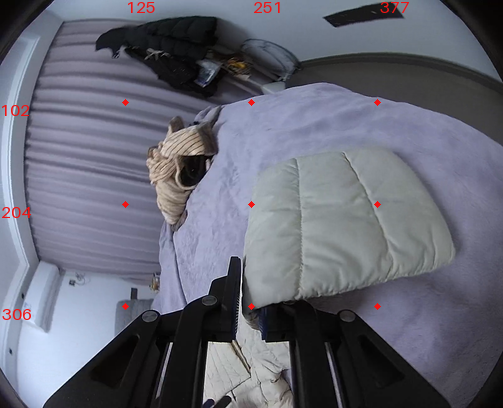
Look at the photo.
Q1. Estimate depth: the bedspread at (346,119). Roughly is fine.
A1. The bedspread at (346,119) appears at a camera distance of 19 cm.

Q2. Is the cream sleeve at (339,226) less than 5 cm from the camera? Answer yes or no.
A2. no

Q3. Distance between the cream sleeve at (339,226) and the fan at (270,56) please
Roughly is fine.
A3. In the real scene, the cream sleeve at (339,226) and the fan at (270,56) are separated by 164 cm, point to point.

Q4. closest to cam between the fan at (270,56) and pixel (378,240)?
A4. From the camera's viewpoint, the closer of the fan at (270,56) and pixel (378,240) is pixel (378,240).

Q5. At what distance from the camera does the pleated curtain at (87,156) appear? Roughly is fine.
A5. The depth of the pleated curtain at (87,156) is 117 cm.

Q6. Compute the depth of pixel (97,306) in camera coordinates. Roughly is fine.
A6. In camera coordinates, pixel (97,306) has a depth of 146 cm.

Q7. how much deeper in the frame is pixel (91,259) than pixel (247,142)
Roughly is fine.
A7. Relative to pixel (247,142), pixel (91,259) is further back by 125 cm.

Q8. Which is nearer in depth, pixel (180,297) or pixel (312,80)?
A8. Comparing pixel (180,297) with pixel (312,80), the nearer to the camera is pixel (180,297).

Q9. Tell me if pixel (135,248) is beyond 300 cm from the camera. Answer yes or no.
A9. no

